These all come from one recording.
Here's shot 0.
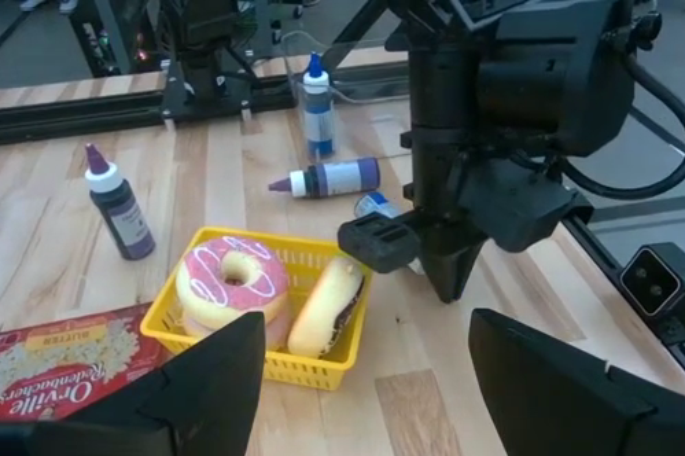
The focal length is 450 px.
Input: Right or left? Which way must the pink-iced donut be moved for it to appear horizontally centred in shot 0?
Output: right
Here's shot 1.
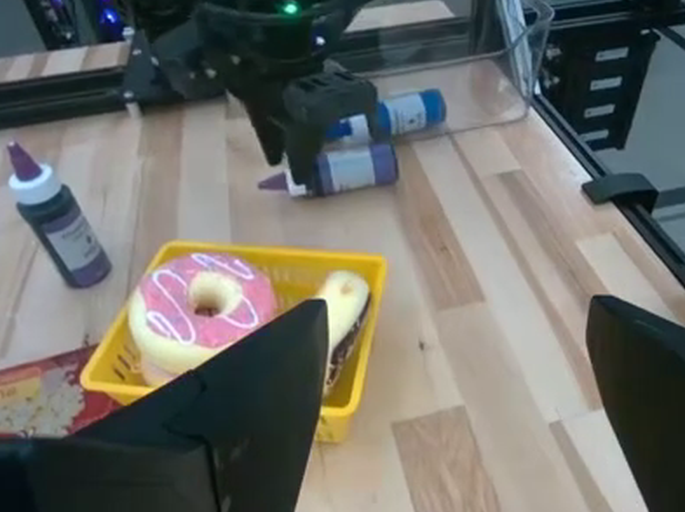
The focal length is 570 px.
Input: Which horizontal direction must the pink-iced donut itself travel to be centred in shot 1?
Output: right
